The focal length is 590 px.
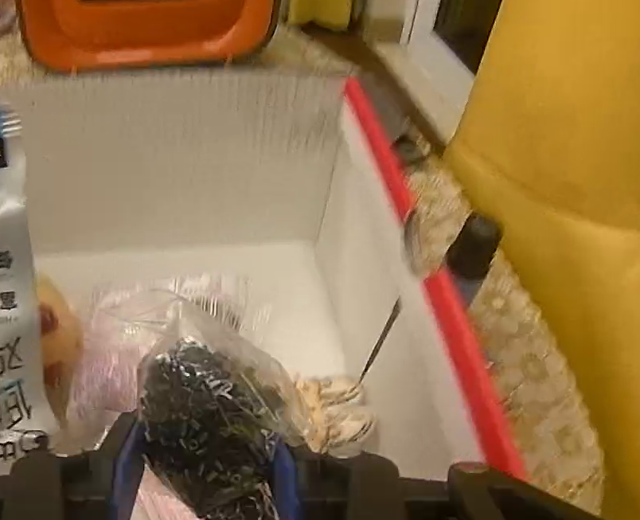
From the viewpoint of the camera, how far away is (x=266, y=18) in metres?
0.411

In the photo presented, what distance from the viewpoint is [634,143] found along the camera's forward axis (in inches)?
13.29

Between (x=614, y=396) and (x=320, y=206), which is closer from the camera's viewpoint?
(x=320, y=206)

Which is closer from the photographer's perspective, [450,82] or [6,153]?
[6,153]

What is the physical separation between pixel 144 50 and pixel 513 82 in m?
0.262

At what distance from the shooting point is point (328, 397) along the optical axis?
23.6cm

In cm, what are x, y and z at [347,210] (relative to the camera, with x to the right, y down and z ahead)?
(1.3, -2.3, 27.5)

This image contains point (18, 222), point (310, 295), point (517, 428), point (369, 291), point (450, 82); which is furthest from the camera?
point (450, 82)

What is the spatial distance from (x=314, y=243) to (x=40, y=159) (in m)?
0.153

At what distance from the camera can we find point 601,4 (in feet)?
1.022

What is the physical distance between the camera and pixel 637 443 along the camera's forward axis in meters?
0.354

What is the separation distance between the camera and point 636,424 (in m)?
0.353

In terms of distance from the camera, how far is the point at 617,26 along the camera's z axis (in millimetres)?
311

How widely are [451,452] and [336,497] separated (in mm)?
85

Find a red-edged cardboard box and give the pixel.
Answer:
(388, 190)

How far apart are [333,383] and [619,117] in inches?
9.86

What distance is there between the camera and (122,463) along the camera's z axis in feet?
0.314

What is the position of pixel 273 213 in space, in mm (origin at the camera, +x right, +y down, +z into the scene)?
(-24, -25, 310)
